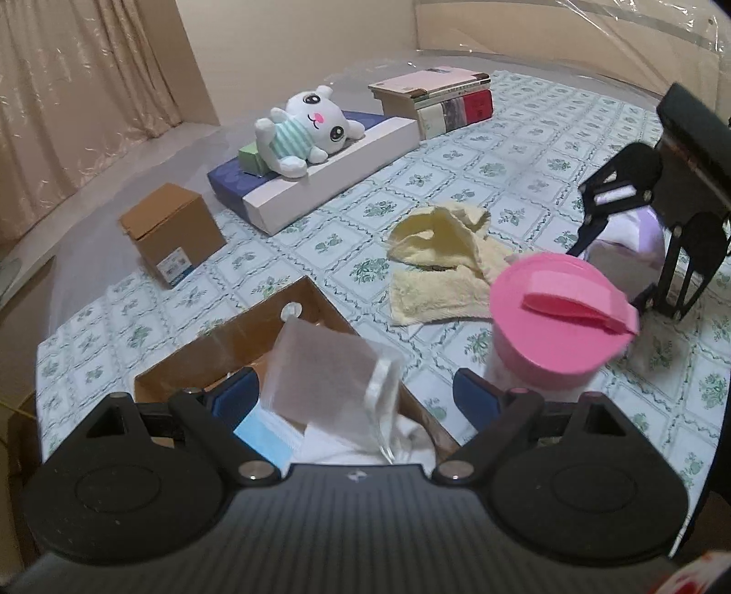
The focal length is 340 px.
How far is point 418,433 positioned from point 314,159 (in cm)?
44.7

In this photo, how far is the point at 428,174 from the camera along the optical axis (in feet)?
1.798

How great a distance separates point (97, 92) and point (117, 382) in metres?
1.800

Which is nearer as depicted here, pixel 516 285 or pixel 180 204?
pixel 516 285

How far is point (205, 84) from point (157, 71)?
67.9 cm

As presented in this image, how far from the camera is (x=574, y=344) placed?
0.158 meters

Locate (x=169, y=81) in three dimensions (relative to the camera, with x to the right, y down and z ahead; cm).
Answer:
(-97.3, -108.4, 133.6)

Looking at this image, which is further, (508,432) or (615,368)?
(615,368)

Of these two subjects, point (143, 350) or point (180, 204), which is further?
point (180, 204)

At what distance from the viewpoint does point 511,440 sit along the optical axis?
0.224 ft

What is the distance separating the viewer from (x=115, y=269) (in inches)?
22.21

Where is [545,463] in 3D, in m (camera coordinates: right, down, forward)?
(0.038, 0.034, 0.054)

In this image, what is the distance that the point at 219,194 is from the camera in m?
0.632

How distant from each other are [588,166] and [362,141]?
1.395 feet

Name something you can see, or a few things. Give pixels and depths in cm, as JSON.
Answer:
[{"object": "cardboard box", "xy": [219, 347], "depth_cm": 32.1}, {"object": "yellow cloth", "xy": [443, 261], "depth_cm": 37.7}, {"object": "white plush toy", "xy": [306, 128], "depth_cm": 49.6}, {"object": "purple tissue pack", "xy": [640, 229], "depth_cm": 27.3}, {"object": "small brown carton", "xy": [172, 233], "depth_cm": 45.4}, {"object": "flat white box", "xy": [329, 183], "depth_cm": 53.9}]

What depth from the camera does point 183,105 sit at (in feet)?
4.605

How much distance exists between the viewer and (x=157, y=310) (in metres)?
0.451

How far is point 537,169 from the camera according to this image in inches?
19.98
